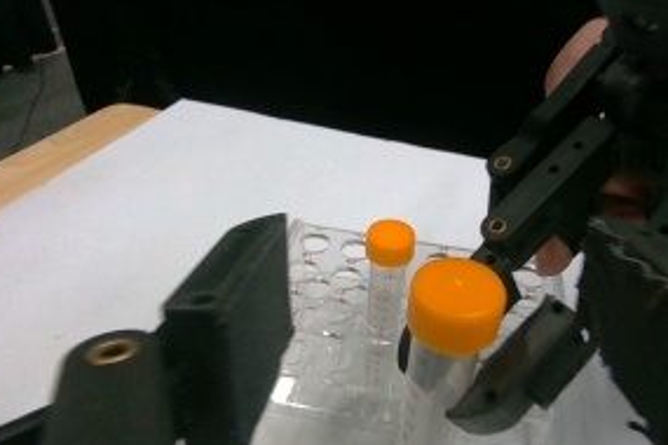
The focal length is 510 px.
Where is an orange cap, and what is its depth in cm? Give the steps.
Position in the image: (455, 310)
Endpoints: (409, 306), (505, 306)
Span in the image = 505 - 409 = 96 px
True span ≈ 2.1 cm
Depth = focal length × true span / span in the image = 510 × 2.1 / 96 = 11.2 cm
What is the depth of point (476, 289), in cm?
11.2
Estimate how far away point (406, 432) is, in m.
0.138
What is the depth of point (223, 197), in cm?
43.9
